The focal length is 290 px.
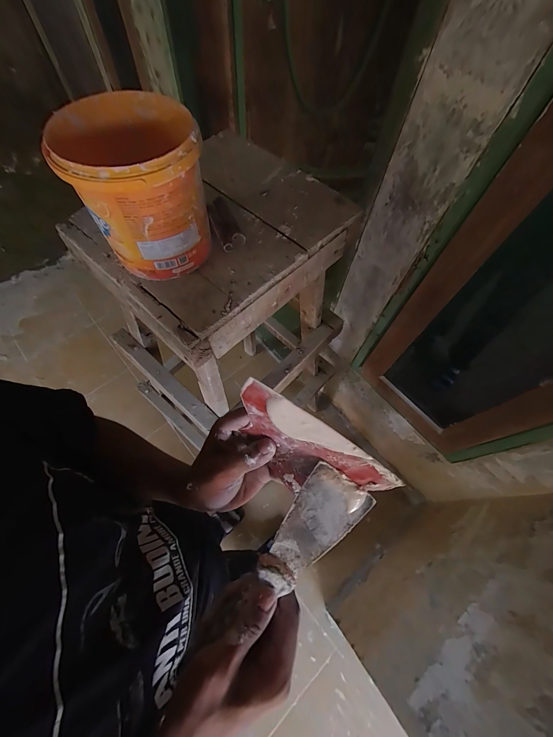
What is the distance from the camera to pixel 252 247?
0.463 metres

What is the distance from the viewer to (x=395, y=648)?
70.3 cm

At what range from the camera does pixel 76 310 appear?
5.271 feet

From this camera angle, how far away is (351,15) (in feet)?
2.856

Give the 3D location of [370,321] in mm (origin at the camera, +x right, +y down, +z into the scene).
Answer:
(285, -142, 882)

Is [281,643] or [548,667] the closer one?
[281,643]

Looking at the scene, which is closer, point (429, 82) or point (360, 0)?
point (429, 82)

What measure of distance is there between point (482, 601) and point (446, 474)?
45.0cm

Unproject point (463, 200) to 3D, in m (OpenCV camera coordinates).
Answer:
(0.329, -0.297, 0.514)

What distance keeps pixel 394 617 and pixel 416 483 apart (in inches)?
21.62

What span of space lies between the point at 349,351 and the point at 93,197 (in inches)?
35.51

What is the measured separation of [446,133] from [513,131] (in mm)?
99

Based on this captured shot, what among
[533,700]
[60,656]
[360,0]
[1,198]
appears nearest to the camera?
[60,656]

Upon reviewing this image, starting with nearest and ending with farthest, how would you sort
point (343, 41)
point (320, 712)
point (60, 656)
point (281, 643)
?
point (60, 656) → point (281, 643) → point (343, 41) → point (320, 712)

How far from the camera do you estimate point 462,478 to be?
3.196ft

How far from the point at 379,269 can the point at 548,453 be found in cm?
58.2

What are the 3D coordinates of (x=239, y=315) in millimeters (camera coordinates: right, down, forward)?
(-54, -79, 431)

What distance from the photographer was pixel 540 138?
400 mm

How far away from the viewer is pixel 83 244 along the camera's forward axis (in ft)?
1.471

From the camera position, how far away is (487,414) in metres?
0.732

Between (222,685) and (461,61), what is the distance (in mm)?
746

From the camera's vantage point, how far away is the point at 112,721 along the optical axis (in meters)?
0.203

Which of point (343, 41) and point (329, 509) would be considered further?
point (343, 41)
